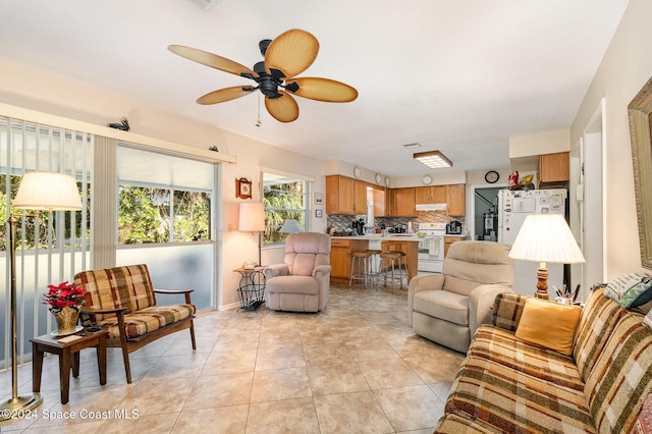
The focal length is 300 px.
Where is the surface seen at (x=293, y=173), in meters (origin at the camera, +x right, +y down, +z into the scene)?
(-0.57, -0.77, 5.29)

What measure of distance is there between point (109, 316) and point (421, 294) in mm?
2774

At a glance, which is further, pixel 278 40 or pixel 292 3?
pixel 292 3

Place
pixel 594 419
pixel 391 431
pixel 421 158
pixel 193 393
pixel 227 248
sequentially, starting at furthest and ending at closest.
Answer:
pixel 421 158 → pixel 227 248 → pixel 193 393 → pixel 391 431 → pixel 594 419

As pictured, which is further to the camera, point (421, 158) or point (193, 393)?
point (421, 158)

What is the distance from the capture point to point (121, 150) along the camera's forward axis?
3238 millimetres

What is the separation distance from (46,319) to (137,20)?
2653mm

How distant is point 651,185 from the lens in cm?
144

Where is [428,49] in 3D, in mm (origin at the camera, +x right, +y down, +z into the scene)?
(748, -1224, 2184)

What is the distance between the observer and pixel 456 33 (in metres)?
1.99

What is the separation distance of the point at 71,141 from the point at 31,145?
28 cm

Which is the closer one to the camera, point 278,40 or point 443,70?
point 278,40

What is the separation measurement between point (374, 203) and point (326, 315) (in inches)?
184

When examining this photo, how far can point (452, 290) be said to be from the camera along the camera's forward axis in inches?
124

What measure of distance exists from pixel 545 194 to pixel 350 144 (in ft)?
9.48

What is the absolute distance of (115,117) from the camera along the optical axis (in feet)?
10.1

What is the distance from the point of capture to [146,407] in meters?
1.94

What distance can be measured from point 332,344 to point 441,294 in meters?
1.19

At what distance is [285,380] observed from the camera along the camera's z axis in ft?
7.38

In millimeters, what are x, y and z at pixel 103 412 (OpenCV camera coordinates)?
(-1399, 1226, 1878)

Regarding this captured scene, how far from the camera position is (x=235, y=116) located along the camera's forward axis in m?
3.59

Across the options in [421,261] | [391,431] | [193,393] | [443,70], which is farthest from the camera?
[421,261]

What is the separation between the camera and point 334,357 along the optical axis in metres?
2.63
